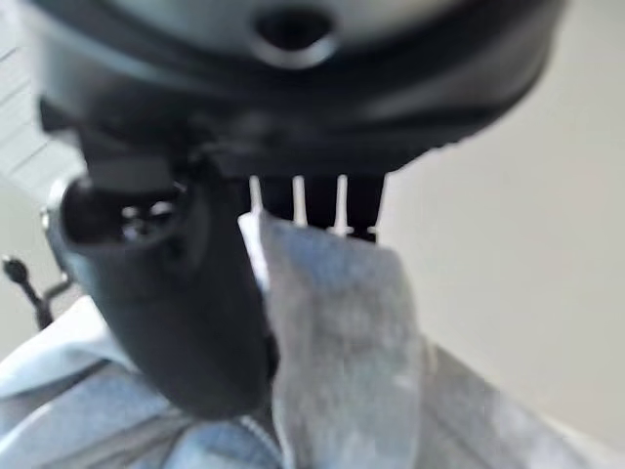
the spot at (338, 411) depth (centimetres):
10.7
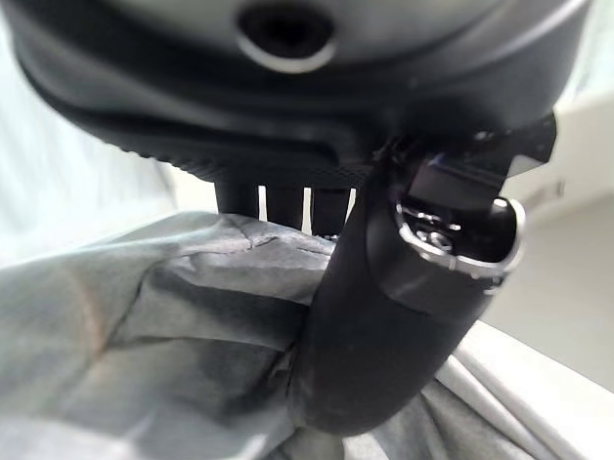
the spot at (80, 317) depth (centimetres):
10.8
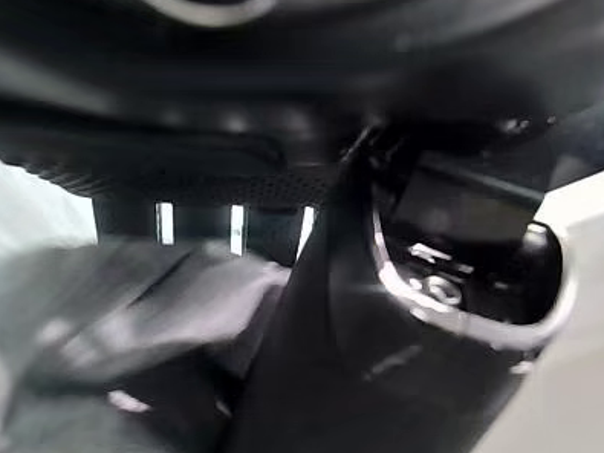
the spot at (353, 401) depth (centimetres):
6.8
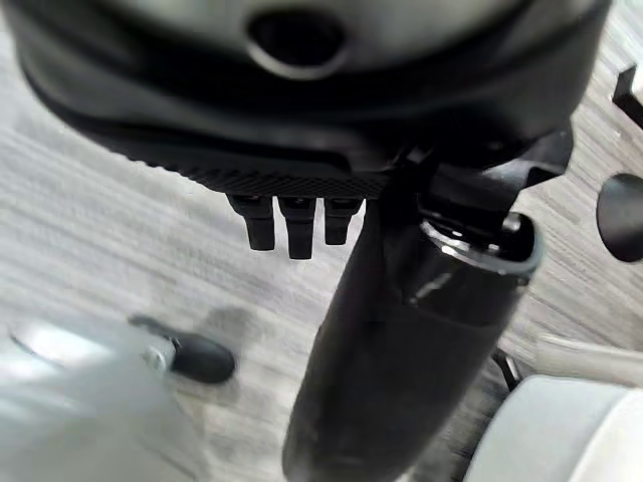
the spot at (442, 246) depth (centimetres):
6.4
